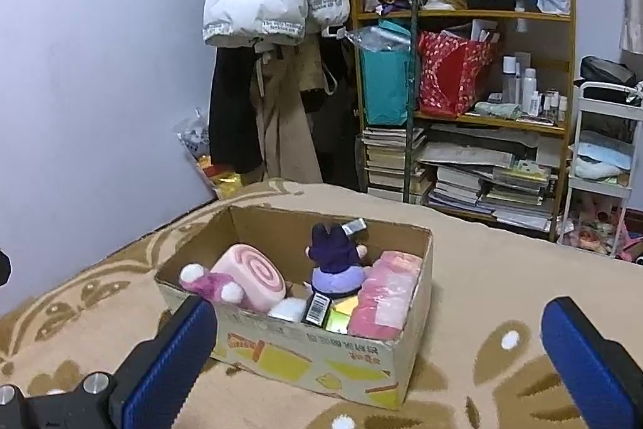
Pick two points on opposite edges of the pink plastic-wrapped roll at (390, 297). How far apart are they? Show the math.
Actual span ~ 4.6 cm
Edges: (361, 288), (410, 303)
Span in pixels = sqrt((410 - 361)**2 + (303 - 288)**2) = 51 px
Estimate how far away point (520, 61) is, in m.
1.10
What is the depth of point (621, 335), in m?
0.35
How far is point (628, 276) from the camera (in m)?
0.45
